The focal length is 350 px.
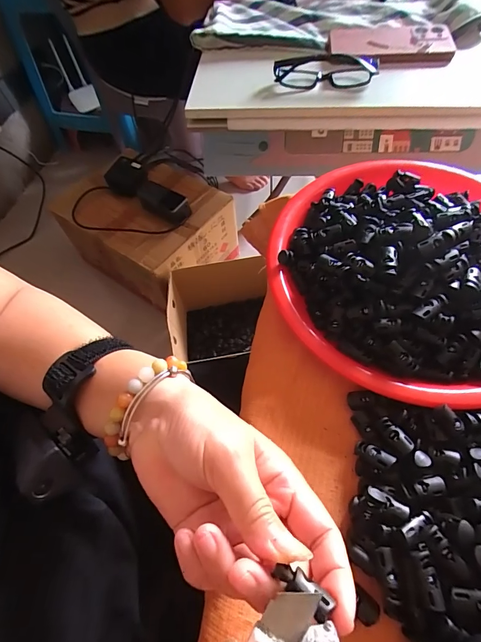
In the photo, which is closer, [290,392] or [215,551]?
[215,551]

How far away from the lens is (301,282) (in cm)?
31.2

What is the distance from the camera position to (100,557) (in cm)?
26.5

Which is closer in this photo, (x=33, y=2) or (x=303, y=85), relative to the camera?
(x=303, y=85)

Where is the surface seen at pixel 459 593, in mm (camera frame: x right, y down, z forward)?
(120, 149, 191)

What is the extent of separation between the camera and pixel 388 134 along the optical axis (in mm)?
554

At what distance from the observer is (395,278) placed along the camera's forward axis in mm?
271

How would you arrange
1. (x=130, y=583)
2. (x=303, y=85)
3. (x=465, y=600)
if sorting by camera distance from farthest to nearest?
(x=303, y=85), (x=130, y=583), (x=465, y=600)

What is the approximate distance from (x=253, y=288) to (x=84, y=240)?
426mm

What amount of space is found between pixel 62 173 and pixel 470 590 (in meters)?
1.43

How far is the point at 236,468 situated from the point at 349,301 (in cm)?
16.6

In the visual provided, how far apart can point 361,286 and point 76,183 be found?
1.10 meters

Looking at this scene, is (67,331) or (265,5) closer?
(67,331)

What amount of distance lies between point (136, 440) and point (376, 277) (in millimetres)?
209

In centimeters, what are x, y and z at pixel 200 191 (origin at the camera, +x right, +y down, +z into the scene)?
(-9.7, -31.6, 85.4)

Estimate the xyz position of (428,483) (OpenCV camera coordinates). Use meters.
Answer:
(0.123, 0.106, 0.229)

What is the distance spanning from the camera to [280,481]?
186 mm

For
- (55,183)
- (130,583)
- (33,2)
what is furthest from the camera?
(55,183)

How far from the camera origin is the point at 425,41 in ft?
1.66

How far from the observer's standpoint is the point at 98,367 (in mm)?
236

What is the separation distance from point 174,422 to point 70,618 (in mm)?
173

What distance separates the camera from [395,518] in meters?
0.22

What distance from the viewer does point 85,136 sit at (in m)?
1.18
